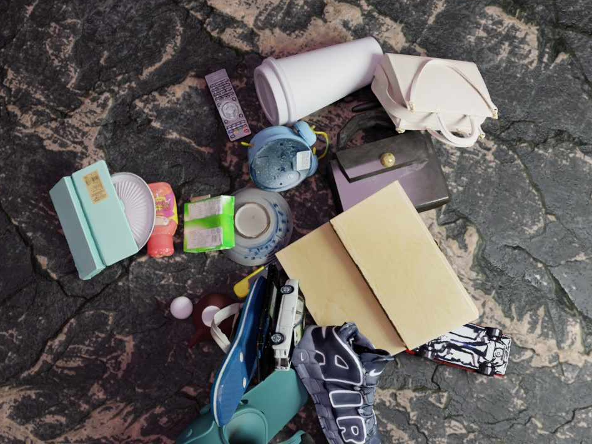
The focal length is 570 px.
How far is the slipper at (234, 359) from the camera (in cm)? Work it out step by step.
Edges: (266, 279), (212, 416)
True span parallel to the image plane ≈ 23.6 cm
Span in the image = √((266 − 212)² + (416 − 279)²) = 147 px
Depth = focal length × true span / span in the image = 570 × 23.6 / 147 = 91.5 cm
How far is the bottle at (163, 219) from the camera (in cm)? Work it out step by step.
Edges: (163, 182), (162, 257)
True span parallel to the image plane ≈ 13.8 cm
Span in the image = √((163 − 162)² + (257 − 182)²) = 75 px
Depth = focal length × true span / span in the image = 570 × 13.8 / 75 = 104.9 cm
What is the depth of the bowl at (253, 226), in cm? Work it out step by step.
Edges: (254, 186), (254, 266)
True span parallel to the image plane ≈ 14.4 cm
Span in the image = 266 − 186 = 80 px
Depth = focal length × true span / span in the image = 570 × 14.4 / 80 = 102.6 cm
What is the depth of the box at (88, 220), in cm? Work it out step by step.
Edges: (74, 172), (110, 265)
True span parallel to the image plane ≈ 18.0 cm
Span in the image = √((110 − 74)² + (265 − 172)²) = 100 px
Depth = focal length × true span / span in the image = 570 × 18.0 / 100 = 102.6 cm
